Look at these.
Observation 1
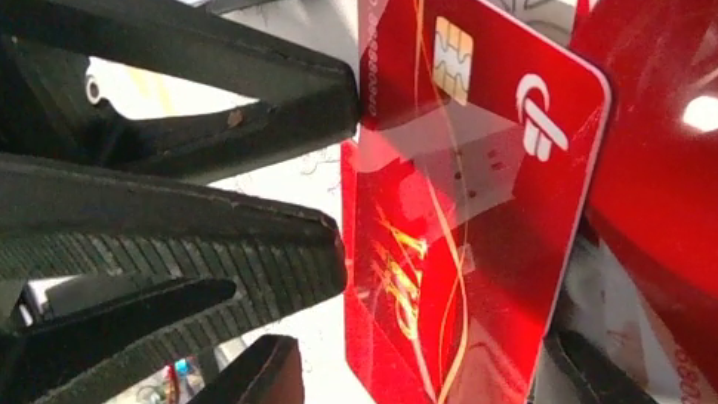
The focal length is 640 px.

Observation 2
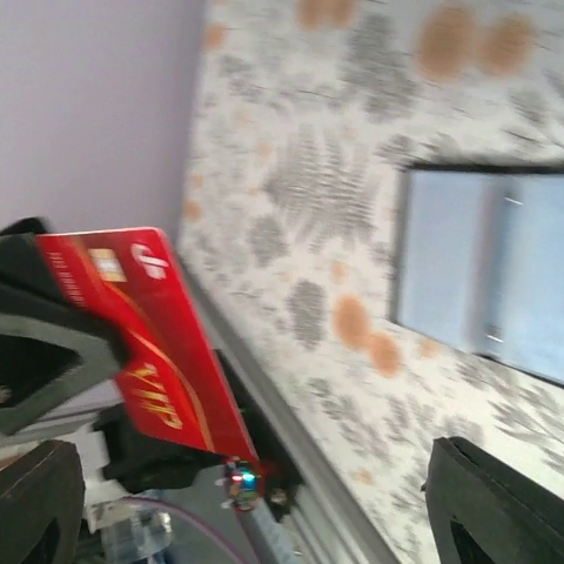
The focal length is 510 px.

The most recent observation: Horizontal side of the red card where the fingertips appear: right
